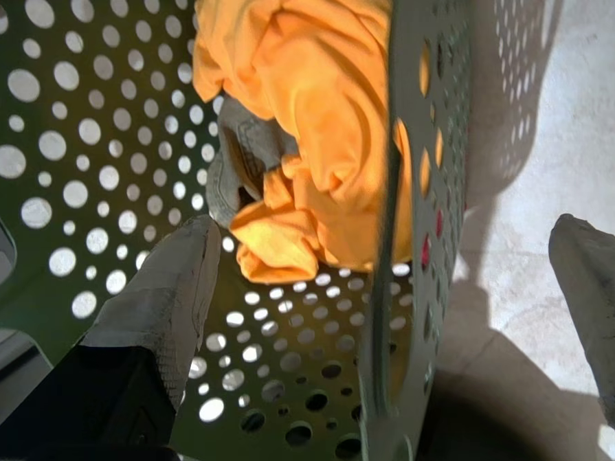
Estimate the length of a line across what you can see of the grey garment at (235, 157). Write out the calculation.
Actual size: about 9.5 cm
Edges: (206, 194), (265, 120)
Apparent size = sqrt((265 - 206)^2 + (194 - 120)^2) = 95 px
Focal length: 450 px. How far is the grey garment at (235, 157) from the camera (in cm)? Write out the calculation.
Depth = focal length * actual size / apparent size = 450 * 9.5 / 95 = 45.0 cm
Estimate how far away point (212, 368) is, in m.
0.383
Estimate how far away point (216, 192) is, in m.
0.433
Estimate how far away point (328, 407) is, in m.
0.335
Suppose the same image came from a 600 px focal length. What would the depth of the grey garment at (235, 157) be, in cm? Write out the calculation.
Depth = focal length * actual size / apparent size = 600 * 9.5 / 95 = 60.0 cm
